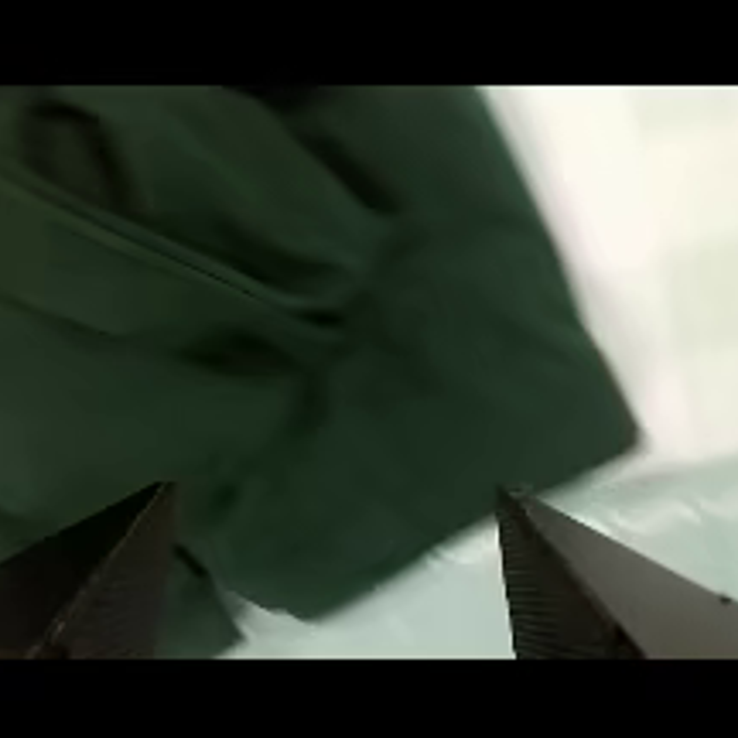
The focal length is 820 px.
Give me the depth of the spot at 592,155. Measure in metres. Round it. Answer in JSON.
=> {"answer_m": 0.30}
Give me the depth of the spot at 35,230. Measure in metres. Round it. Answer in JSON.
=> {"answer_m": 0.30}
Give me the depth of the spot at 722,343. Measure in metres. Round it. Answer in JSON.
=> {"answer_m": 0.31}
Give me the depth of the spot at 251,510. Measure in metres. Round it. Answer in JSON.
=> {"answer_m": 0.32}
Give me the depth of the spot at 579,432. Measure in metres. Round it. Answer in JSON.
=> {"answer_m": 0.31}
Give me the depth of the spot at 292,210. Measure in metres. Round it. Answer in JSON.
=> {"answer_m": 0.30}
